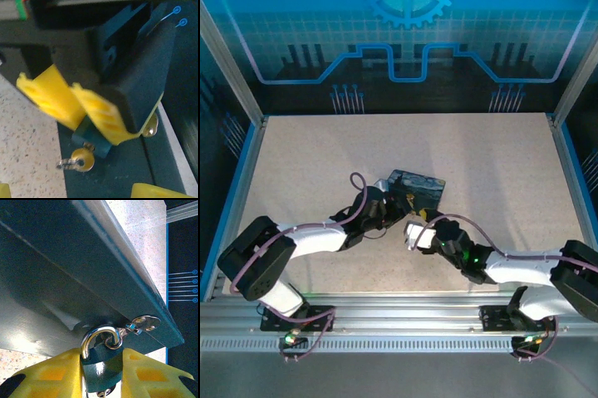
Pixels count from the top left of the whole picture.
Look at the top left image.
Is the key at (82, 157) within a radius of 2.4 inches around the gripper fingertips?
Yep
